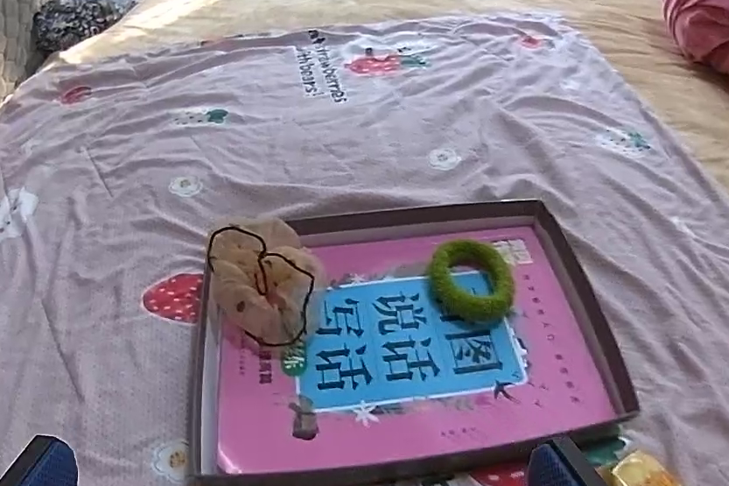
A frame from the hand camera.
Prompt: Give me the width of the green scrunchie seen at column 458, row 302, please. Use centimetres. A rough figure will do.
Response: 7 cm.

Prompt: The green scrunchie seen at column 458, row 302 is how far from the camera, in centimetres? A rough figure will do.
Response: 41 cm.

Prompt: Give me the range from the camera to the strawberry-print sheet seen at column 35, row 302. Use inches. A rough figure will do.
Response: 18 in.

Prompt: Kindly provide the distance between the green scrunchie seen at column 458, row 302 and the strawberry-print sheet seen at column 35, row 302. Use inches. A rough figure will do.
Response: 15 in.

